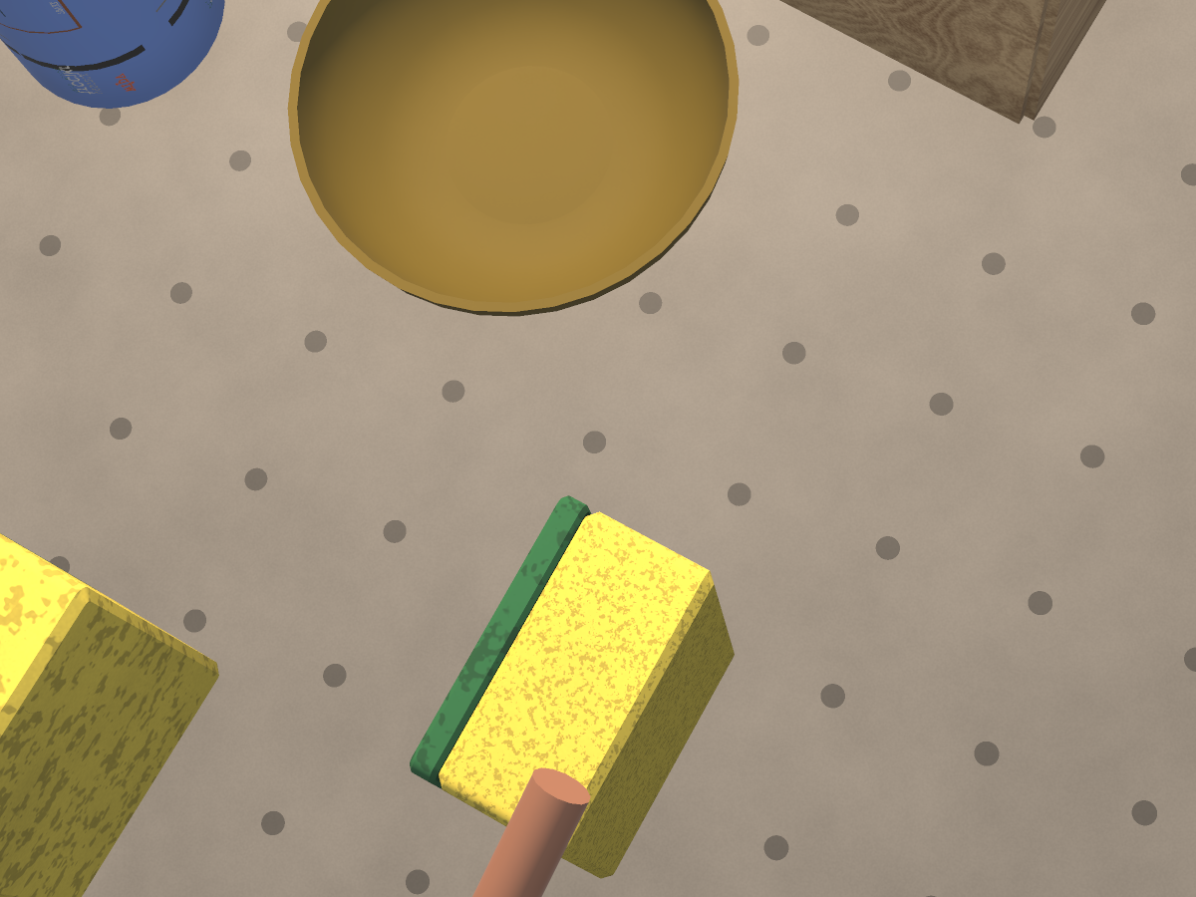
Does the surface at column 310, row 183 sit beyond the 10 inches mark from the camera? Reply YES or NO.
YES
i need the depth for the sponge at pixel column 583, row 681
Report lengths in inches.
17 inches
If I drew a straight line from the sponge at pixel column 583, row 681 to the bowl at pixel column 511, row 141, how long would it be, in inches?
13 inches
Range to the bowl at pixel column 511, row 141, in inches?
29 inches
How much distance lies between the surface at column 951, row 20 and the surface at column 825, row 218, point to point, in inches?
3 inches
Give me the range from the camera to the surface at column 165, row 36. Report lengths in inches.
28 inches
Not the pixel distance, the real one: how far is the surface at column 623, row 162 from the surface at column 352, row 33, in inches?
4 inches
